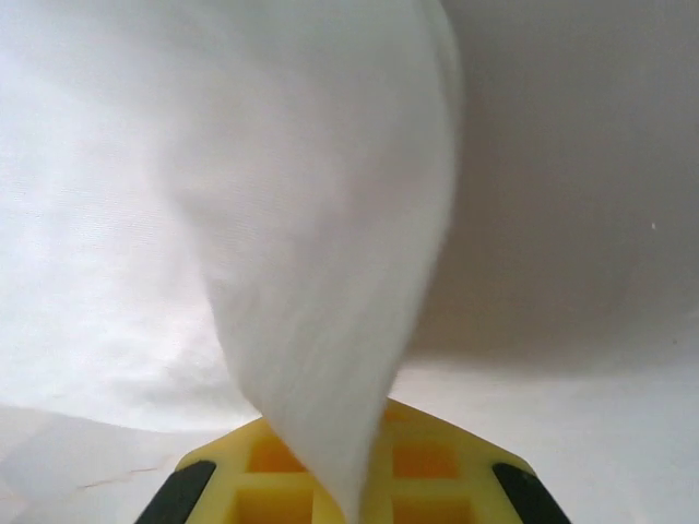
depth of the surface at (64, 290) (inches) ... 5
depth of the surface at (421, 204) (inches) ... 3
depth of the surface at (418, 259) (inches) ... 3
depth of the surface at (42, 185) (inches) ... 5
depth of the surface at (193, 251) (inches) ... 4
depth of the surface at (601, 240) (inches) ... 3
